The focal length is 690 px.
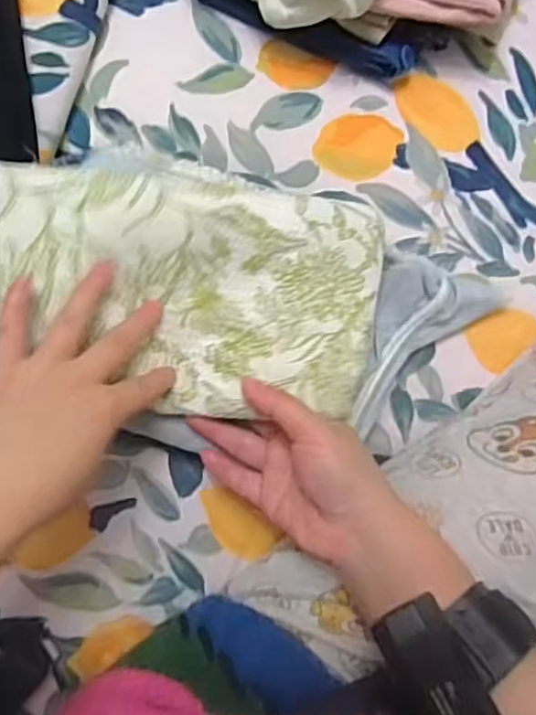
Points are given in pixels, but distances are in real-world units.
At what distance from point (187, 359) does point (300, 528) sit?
121 mm

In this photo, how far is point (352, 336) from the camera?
42.4 cm

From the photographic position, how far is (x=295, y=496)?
427mm

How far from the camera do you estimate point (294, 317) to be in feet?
1.410

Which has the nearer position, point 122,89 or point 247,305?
point 247,305

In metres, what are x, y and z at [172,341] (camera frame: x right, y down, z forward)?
(-0.062, -0.012, 0.442)

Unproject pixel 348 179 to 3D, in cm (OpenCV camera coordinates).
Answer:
(6.0, -13.5, 50.7)

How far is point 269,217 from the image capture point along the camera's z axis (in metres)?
0.420

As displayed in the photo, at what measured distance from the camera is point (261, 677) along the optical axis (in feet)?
1.424

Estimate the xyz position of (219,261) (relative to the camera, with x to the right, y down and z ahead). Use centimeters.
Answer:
(-3.1, -6.1, 43.0)

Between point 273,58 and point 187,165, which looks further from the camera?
point 273,58

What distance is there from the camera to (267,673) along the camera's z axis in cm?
43.4

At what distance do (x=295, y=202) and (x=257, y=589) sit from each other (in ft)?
0.799

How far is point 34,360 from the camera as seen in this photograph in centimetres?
37.4

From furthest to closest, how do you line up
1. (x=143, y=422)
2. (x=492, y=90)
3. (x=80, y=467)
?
(x=492, y=90) → (x=143, y=422) → (x=80, y=467)

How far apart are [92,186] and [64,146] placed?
0.109 meters

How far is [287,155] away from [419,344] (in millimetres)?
168

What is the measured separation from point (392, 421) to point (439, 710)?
0.724 feet

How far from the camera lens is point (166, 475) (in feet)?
1.645

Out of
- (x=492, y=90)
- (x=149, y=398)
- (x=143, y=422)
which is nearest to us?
(x=149, y=398)

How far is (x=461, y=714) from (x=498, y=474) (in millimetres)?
144

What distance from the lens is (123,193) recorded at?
40.5 cm

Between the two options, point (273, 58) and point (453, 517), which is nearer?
point (453, 517)
